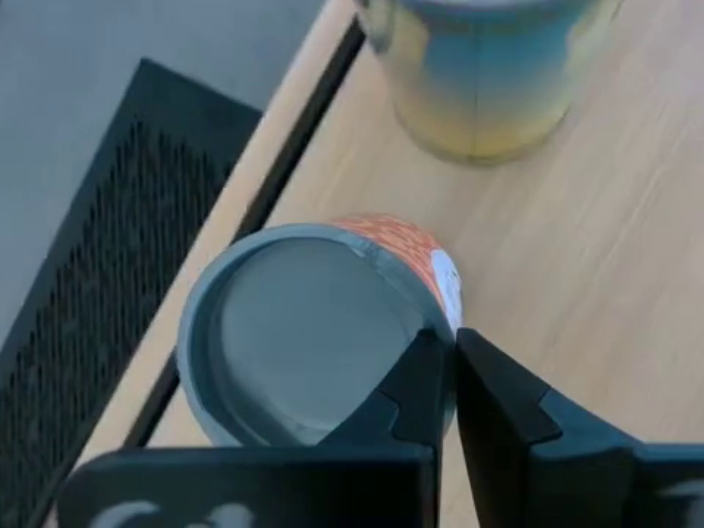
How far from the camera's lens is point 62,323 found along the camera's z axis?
867 millimetres

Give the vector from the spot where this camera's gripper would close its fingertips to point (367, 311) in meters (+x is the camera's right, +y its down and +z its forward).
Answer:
(-0.018, -0.008, 0.010)

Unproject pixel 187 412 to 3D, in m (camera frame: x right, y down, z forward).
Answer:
(-0.062, 0.057, 0.187)

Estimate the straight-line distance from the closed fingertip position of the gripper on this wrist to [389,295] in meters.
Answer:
0.020

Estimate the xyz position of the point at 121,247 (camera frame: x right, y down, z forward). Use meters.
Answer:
(-0.381, -0.028, 0.834)

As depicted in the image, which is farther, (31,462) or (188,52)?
(188,52)

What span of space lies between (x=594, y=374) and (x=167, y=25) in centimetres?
122.6

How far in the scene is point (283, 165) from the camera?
18.5cm

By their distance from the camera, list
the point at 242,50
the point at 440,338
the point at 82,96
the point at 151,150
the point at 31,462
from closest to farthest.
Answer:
the point at 440,338 < the point at 151,150 < the point at 31,462 < the point at 242,50 < the point at 82,96

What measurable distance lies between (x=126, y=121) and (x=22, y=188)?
0.513 metres

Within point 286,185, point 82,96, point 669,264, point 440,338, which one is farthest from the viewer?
point 82,96

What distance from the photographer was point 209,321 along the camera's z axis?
124 mm

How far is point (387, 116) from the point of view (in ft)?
0.567

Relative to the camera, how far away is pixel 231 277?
12.1 centimetres

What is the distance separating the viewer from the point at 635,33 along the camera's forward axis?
152 millimetres

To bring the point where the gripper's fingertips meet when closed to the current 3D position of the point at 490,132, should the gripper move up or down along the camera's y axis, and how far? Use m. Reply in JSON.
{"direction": "up", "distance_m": 0.056}

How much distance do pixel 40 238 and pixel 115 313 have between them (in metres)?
0.480

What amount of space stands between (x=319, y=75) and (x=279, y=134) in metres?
0.027

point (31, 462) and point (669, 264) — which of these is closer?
point (669, 264)

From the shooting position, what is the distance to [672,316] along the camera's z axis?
143mm

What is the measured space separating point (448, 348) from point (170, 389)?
137 millimetres

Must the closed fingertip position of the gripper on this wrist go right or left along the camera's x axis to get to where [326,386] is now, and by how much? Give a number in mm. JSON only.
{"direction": "left", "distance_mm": 28}

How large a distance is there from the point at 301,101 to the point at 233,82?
97.8cm

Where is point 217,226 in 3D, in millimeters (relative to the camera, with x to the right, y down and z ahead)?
(-52, -15, 194)

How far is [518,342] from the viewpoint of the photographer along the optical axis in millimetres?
155

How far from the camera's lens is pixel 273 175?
0.611 feet

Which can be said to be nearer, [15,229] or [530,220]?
[530,220]
